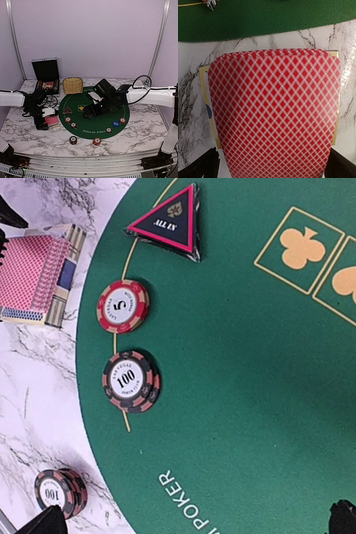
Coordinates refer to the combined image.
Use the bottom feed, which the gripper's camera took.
what depth is the dark triangular marker at (166, 225) at
Options: 37.3 cm | 20.8 cm
20.8 cm

Compute the x-y correction (end-effector frame, no approach) needed to point the gripper at the dark triangular marker at (166, 225).
Options: right: 2.2 cm / down: 9.3 cm | left: 2.2 cm / down: 9.3 cm | left: 2.2 cm / up: 9.3 cm | right: 2.2 cm / up: 9.3 cm
left: 2.2 cm / up: 9.3 cm

Work out how much the end effector should move sideways and vertically to point at the red chip at (121, 307).
Options: right: 5.3 cm / down: 3.6 cm | left: 5.3 cm / down: 3.6 cm | left: 5.3 cm / up: 3.6 cm | right: 5.3 cm / up: 3.6 cm
left: 5.3 cm / up: 3.6 cm

Does the black chip at (130, 379) appear on the right-hand side relative to the gripper?
Options: Yes | No
No

